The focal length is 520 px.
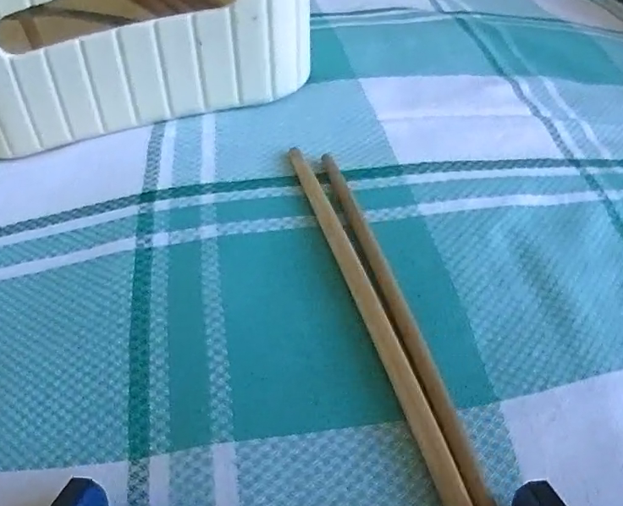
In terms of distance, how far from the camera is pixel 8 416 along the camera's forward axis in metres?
0.119

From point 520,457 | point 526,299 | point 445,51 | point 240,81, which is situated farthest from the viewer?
point 445,51

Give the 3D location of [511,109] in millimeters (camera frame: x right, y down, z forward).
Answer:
(92, -70, 227)

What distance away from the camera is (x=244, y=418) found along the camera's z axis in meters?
0.120

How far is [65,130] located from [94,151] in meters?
0.018

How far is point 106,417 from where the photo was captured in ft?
0.394

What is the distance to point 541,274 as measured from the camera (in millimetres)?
155

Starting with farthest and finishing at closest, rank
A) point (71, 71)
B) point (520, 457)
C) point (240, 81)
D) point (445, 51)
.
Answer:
point (445, 51), point (240, 81), point (71, 71), point (520, 457)

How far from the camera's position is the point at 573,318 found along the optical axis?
0.143 meters

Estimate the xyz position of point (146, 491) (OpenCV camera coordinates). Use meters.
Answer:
(-0.038, 0.054, 0.107)

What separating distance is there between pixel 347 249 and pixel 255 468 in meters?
0.072

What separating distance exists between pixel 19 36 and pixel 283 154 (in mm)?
116

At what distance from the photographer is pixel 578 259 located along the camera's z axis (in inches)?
6.30

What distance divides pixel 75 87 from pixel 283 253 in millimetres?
116

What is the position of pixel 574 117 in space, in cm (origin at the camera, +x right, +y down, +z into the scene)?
(12.6, -7.1, 22.7)

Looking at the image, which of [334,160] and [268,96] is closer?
[334,160]

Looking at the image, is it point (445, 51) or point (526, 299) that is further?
point (445, 51)

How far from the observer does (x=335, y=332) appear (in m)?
0.139

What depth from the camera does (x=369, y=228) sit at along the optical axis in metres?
0.163

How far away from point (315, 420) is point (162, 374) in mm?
42

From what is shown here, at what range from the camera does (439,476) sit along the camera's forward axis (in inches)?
4.26
